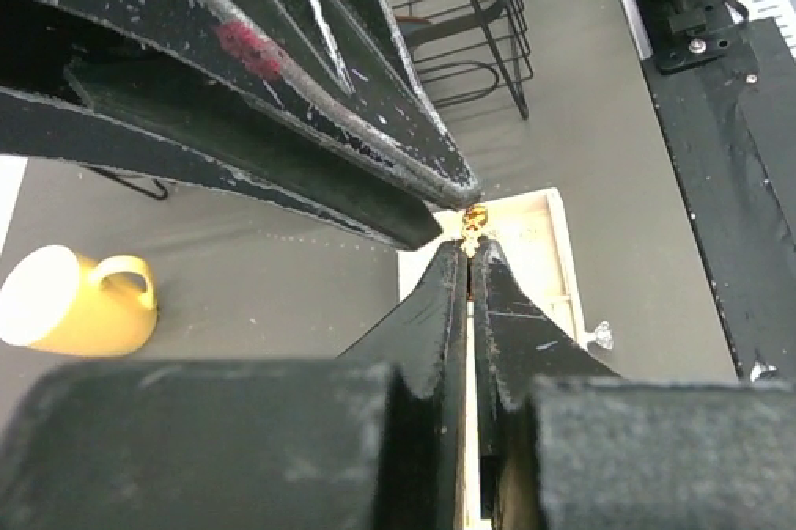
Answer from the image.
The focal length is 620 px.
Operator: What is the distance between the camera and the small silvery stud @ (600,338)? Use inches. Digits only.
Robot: 17.0
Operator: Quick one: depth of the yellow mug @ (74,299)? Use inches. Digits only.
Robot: 18.8
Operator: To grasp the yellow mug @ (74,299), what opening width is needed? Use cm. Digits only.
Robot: 8.2
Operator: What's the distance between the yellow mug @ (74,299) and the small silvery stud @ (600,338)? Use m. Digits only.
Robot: 0.404
